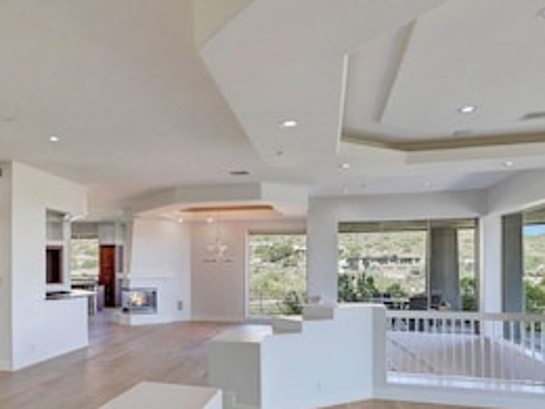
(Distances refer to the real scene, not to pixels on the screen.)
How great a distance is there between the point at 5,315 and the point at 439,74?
5785 millimetres

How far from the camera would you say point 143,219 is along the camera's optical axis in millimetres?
11447

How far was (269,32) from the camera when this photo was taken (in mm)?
2492

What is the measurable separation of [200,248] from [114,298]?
286 centimetres

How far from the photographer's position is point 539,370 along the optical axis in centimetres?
669

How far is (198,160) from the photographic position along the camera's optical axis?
6.67 m

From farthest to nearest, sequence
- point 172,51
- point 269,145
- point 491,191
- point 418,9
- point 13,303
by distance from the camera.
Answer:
point 491,191
point 13,303
point 269,145
point 172,51
point 418,9

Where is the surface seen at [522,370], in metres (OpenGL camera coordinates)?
(3.12, -2.19, -6.84)

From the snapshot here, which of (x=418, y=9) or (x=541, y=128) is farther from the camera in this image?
(x=541, y=128)

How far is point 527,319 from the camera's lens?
6.16m

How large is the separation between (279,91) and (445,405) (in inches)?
174

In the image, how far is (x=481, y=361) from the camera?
634 cm

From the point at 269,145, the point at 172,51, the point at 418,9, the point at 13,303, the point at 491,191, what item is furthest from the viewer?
the point at 491,191

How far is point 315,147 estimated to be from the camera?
506 centimetres

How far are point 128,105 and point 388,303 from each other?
740 cm

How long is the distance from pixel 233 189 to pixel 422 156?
337 cm

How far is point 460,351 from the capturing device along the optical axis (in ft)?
23.4

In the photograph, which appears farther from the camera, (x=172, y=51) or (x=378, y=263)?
(x=378, y=263)

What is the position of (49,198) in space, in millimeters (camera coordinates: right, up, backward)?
(-3514, 92, -7292)

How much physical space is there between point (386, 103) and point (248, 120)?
1.30 meters

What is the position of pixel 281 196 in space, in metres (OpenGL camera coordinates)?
(0.06, 0.08, -8.53)

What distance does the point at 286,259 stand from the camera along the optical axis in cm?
1279

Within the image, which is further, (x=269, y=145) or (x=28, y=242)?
(x=28, y=242)
